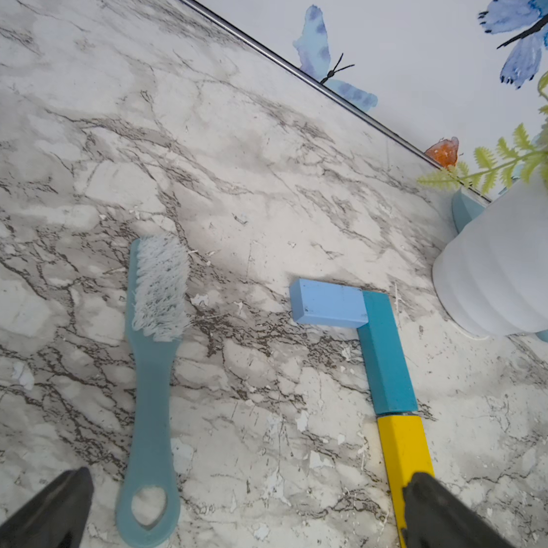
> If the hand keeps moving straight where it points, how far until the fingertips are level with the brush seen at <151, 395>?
The brush seen at <151, 395>: 8.0 centimeters.
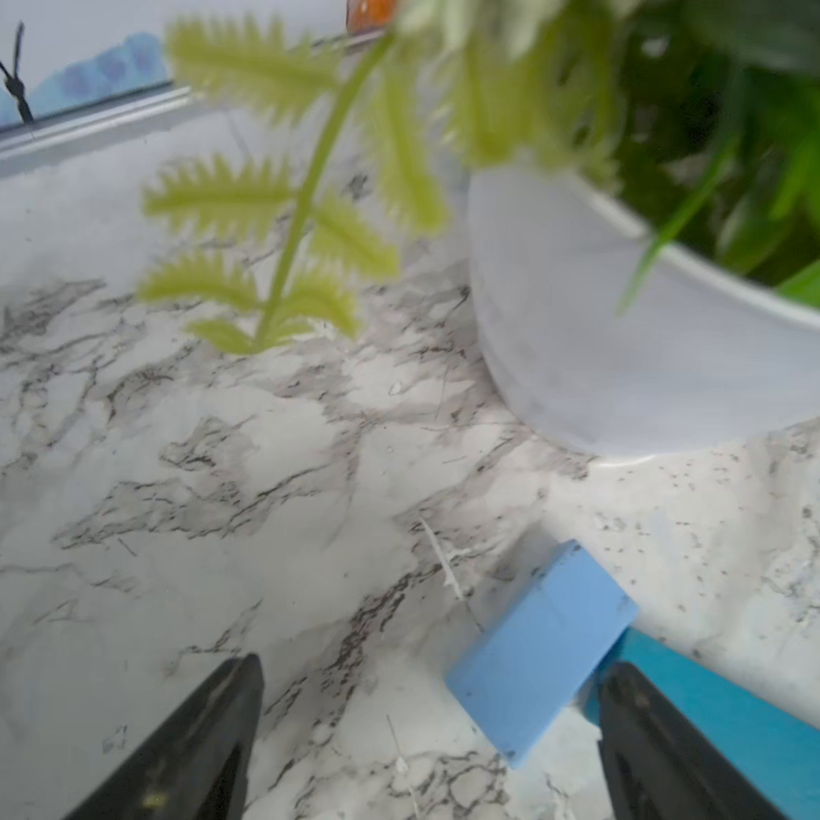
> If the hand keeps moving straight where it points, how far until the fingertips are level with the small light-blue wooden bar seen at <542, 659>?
The small light-blue wooden bar seen at <542, 659>: 3.3 centimeters.
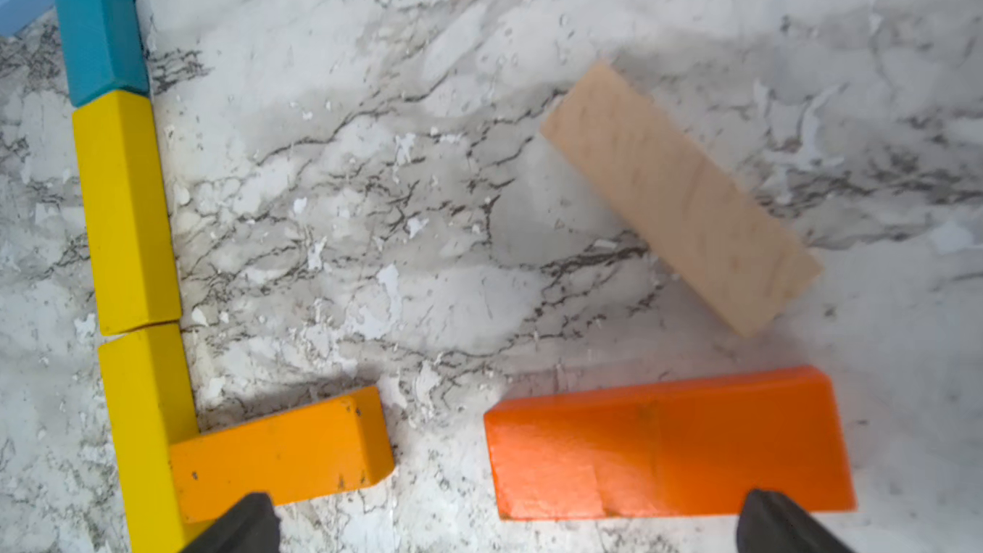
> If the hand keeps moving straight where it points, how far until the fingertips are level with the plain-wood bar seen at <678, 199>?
The plain-wood bar seen at <678, 199>: 5.5 centimeters.
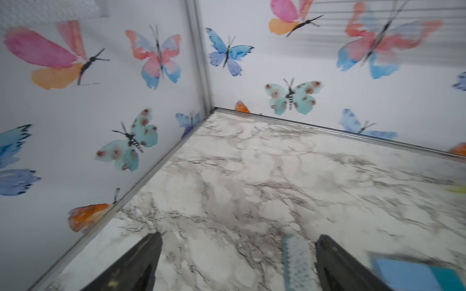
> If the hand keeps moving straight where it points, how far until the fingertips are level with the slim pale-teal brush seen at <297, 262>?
The slim pale-teal brush seen at <297, 262>: 7.1 centimeters.
